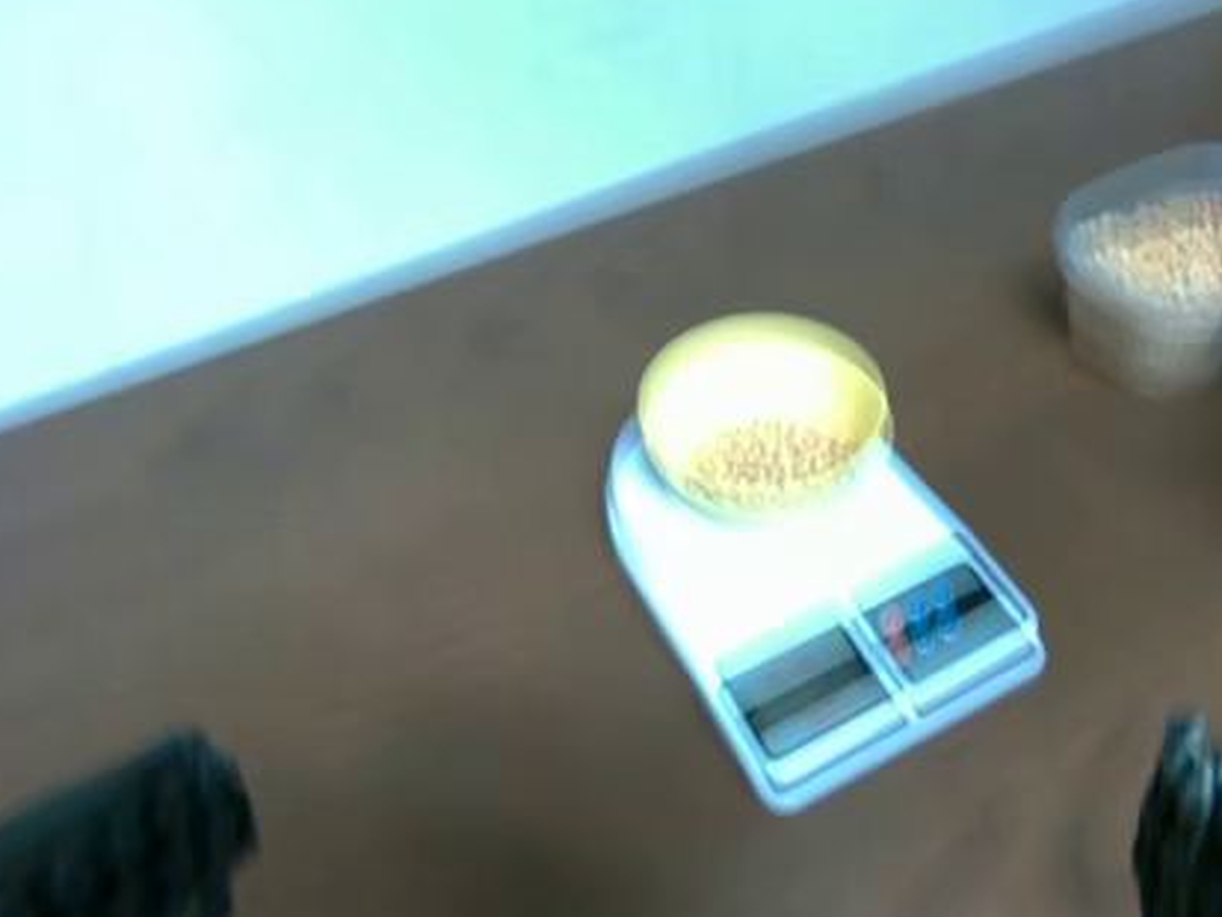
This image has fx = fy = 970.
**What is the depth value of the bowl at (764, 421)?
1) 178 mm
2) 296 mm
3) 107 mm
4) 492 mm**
4

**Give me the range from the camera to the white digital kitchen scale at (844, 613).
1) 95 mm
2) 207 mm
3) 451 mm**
3

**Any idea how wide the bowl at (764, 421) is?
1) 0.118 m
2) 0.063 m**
1

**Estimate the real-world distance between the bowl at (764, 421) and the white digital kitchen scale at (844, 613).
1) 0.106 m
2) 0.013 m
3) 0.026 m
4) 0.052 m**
1

